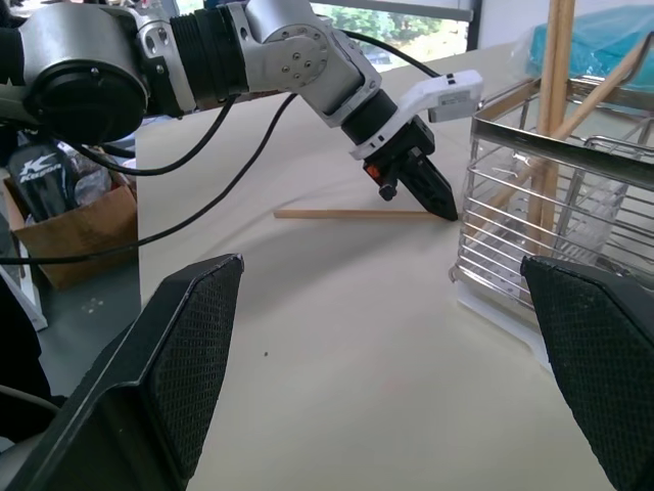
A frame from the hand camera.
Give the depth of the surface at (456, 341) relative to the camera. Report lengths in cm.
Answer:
27.5 centimetres.
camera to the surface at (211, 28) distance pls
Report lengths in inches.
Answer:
10.4 inches.
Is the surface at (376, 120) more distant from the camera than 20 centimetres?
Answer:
Yes.
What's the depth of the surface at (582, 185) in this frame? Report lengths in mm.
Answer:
195 millimetres.
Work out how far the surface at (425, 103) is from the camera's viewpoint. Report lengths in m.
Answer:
0.318 metres.
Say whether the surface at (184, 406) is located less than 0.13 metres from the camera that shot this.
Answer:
Yes.
